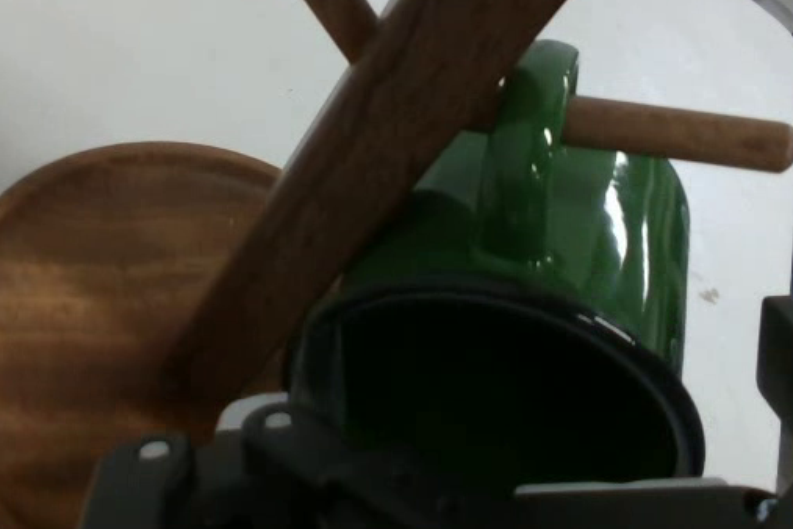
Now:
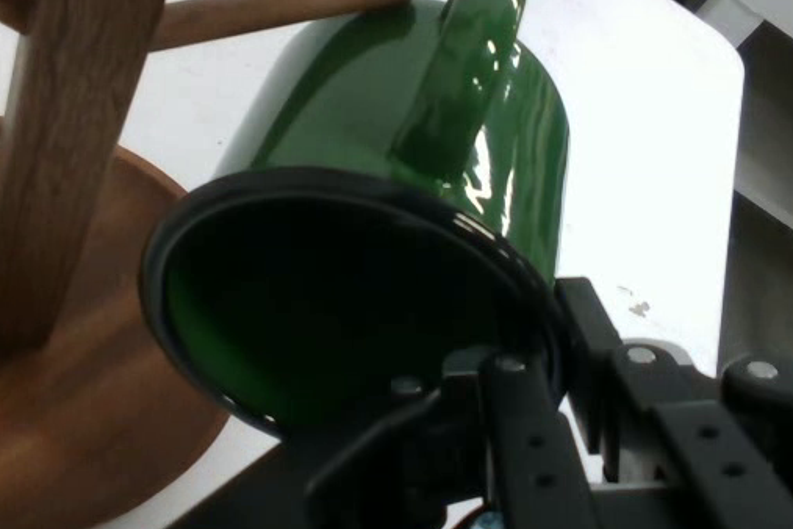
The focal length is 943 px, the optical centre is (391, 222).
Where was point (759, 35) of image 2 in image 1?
hidden
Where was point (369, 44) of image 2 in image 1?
out of view
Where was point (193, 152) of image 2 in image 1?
[265, 100]
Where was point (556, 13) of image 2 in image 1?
out of view
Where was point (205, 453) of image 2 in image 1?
hidden
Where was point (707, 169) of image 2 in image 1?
hidden
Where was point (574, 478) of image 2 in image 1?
on the gripper
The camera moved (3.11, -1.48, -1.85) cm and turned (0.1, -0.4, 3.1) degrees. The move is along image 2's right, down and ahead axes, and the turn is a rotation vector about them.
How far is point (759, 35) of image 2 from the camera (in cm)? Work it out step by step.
Same point in image 1: hidden, so can't triangulate
Depth: about 140.8 cm
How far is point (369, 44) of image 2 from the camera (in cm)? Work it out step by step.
Same point in image 1: out of view, so can't triangulate
Depth: about 19.9 cm
